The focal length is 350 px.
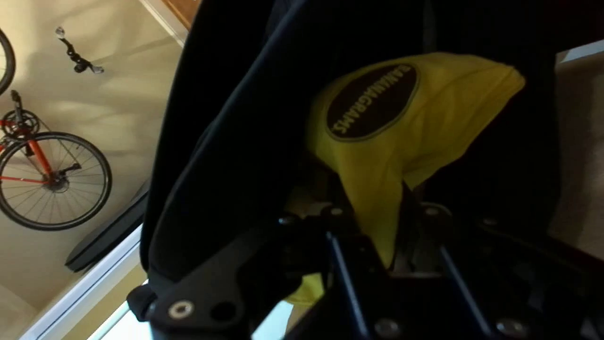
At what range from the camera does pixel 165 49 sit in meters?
3.13

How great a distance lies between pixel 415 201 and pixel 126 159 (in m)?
3.16

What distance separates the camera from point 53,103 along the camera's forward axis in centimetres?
259.1

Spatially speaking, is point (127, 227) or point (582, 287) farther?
point (127, 227)

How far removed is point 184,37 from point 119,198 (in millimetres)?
1546

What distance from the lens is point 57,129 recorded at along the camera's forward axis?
102.85 inches

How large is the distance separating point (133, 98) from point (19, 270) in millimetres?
1514

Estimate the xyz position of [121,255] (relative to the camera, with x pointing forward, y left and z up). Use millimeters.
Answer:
(1992, 1051, -488)

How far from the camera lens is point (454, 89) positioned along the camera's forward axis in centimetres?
14.1

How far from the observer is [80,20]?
271.6 centimetres

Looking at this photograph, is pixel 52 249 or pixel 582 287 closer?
pixel 582 287

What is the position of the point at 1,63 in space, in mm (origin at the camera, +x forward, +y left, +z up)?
(2288, 1999, 711)

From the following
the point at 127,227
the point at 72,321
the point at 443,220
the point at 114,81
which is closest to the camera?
the point at 443,220

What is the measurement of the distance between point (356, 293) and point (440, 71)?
0.341 feet

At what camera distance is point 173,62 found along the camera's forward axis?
3.17 meters

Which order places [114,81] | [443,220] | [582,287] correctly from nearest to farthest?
[582,287] < [443,220] < [114,81]

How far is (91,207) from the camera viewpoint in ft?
8.84

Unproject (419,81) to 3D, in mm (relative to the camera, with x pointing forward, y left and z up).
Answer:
(141, -47, 36)

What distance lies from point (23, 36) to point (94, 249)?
1.60m

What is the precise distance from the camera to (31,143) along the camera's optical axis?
2372 mm

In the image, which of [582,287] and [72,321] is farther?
[72,321]

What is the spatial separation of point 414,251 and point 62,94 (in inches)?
125.30

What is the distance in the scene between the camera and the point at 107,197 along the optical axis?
273.2 cm
